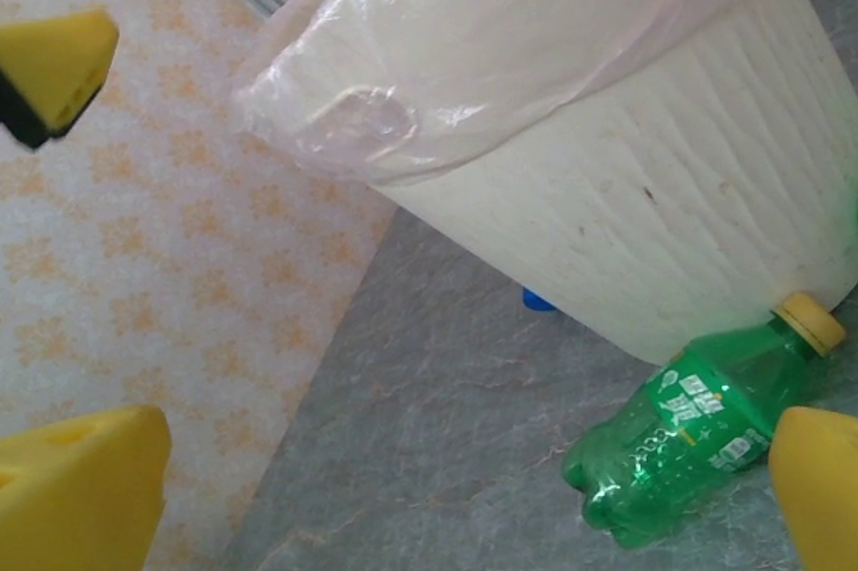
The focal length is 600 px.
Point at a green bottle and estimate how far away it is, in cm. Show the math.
Position in the image: (700, 418)
Edge pixels: (586, 519), (826, 311)
Span in pixels = sqrt((826 - 586)^2 + (519 - 311)^2) = 318 px
Real span: about 16.0 cm
Distance from the camera = focal length * real span / span in pixels = 600 * 16.0 / 318 = 30.2 cm
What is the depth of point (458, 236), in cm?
30.7
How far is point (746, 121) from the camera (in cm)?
25.4
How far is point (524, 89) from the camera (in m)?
0.215
